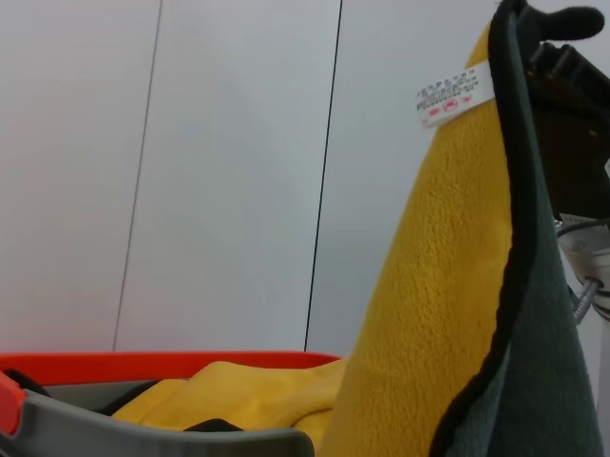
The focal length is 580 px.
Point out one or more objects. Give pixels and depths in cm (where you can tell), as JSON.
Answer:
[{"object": "yellow towel", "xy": [429, 285]}, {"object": "green towel", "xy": [543, 381]}, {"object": "grey bin", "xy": [144, 434], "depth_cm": 27.2}, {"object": "white tag", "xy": [455, 92]}]

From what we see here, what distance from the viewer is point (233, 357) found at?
57.2 centimetres

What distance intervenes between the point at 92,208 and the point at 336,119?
522 mm

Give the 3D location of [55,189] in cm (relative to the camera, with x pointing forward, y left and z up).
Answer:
(46.1, 19.1, 3.2)

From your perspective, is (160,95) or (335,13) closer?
(160,95)

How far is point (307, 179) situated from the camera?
2.867 ft

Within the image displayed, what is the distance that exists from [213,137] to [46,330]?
282 mm

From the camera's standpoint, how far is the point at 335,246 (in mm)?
897

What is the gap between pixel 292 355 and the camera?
622 millimetres

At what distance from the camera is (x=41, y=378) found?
443mm

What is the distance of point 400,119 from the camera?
891mm

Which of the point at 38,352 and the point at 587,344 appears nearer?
the point at 38,352

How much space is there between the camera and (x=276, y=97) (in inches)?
30.85

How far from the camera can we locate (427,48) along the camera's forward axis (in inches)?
35.19

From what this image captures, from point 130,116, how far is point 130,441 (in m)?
0.335

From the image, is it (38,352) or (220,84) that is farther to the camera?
(220,84)

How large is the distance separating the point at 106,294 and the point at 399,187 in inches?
19.53

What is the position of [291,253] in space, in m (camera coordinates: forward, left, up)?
(0.834, 0.011, -0.033)
